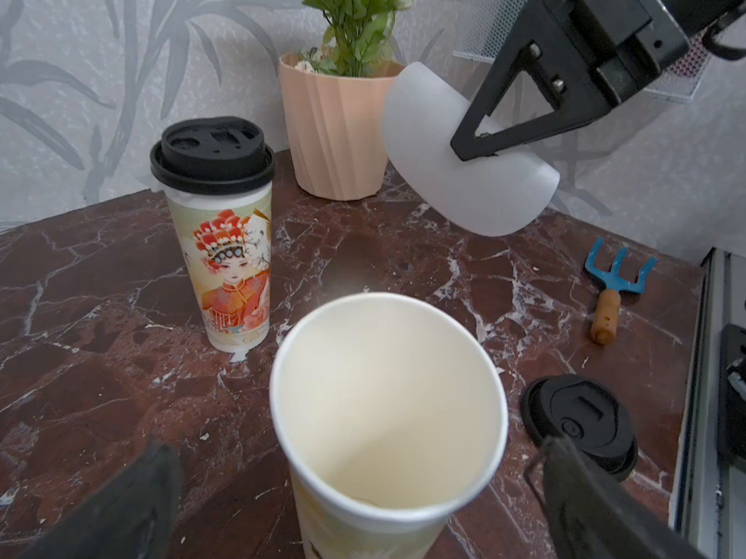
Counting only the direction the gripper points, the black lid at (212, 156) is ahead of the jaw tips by 19 cm.
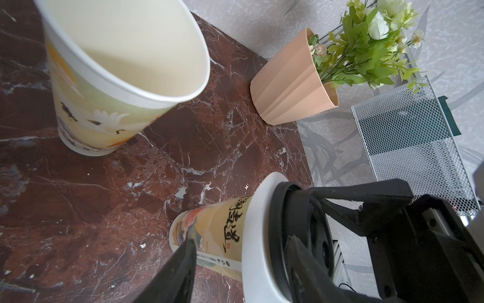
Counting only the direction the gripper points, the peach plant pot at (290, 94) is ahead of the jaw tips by 36 cm.
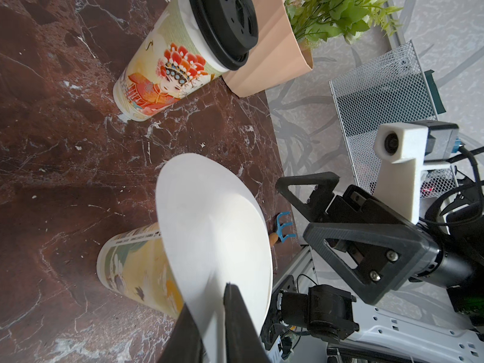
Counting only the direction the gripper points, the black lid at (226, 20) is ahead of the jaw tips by 14 cm.
